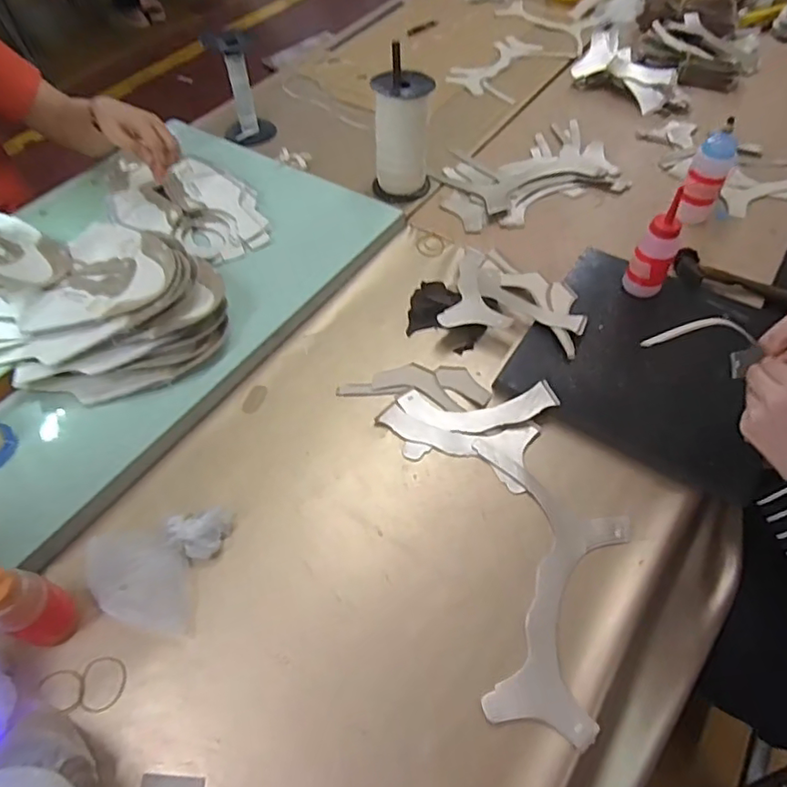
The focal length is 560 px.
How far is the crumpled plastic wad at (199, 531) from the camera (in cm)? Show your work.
Edges: (165, 527), (233, 527)
True span ≈ 7.1 cm
Span in pixels = 233 - 165 = 68 px
Depth = focal length × true span / span in pixels = 560 × 7.1 / 68 = 58.5 cm
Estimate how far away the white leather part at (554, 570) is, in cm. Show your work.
Edges: (494, 446), (498, 723)
True span ≈ 28.2 cm
Span in pixels = √((498 - 494)² + (723 - 446)²) = 277 px
Depth = focal length × true span / span in pixels = 560 × 28.2 / 277 = 57.0 cm
